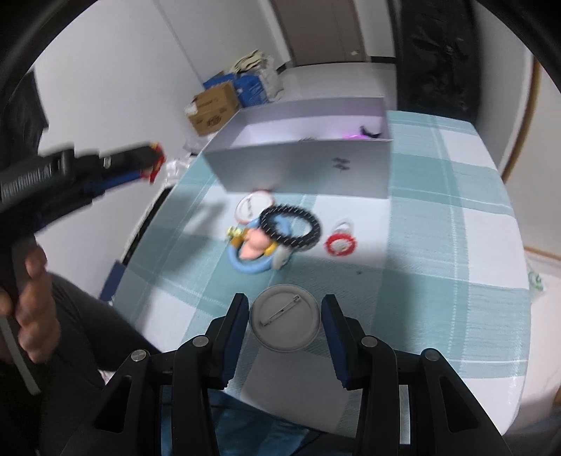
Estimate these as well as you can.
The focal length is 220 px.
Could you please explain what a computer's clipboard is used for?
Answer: It temporarily holds copied or cut content so that it can be pasted elsewhere.
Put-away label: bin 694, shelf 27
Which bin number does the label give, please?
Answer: Bin 694
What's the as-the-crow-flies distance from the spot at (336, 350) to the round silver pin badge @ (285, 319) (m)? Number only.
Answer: 0.040
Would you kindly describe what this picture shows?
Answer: A gripper reaches towards a round badge with a pin on a checked table surface, with some small ring-shaped items and an open box beyond it, while a hand holds another dark device at the left.
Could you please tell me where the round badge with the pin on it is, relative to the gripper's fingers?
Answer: The round badge is on the table between the tips of the gripper's two fingers.
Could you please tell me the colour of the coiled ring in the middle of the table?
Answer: The coiled ring is black.
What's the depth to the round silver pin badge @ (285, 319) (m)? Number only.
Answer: 0.112
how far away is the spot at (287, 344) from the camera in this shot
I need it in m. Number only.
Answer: 0.107
